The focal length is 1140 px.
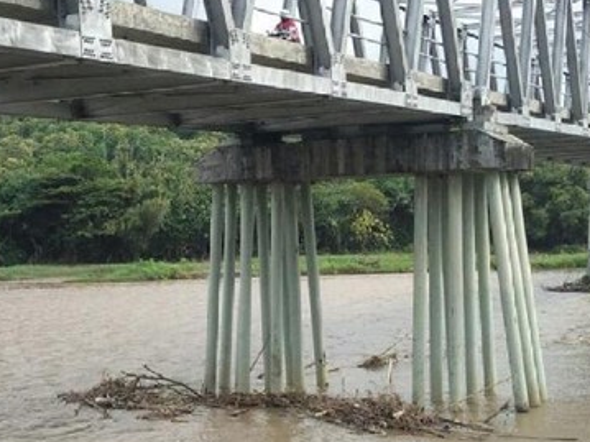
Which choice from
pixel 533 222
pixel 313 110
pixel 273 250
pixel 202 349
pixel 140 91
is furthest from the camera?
pixel 533 222

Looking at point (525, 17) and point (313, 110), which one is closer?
point (313, 110)

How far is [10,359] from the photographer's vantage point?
71.8ft

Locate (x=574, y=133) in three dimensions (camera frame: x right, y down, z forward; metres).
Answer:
(5.05, -1.58, 21.19)

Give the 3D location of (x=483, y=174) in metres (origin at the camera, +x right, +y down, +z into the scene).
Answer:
(2.54, -0.62, 15.63)

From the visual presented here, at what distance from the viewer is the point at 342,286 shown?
47.1 metres

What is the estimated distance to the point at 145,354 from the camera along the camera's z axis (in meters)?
22.3

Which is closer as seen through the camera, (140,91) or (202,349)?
(140,91)

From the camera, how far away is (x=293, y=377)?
15605 mm

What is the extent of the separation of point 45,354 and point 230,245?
8313mm

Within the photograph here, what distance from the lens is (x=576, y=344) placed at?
23496mm

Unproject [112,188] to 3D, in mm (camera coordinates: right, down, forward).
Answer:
(-9510, -1720, 58840)

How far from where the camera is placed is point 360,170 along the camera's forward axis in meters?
15.6

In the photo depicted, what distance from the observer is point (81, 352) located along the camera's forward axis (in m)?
22.7

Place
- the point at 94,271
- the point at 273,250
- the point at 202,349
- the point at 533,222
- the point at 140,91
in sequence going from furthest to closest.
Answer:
the point at 533,222
the point at 94,271
the point at 202,349
the point at 273,250
the point at 140,91

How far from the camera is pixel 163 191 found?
6101cm

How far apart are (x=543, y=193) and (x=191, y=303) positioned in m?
38.5

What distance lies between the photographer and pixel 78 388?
17577mm

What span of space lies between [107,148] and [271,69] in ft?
213

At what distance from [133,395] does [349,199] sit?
51687 millimetres

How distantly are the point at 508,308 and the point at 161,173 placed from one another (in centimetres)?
4969

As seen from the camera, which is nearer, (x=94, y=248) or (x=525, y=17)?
(x=525, y=17)

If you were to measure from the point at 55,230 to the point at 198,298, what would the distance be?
867 inches
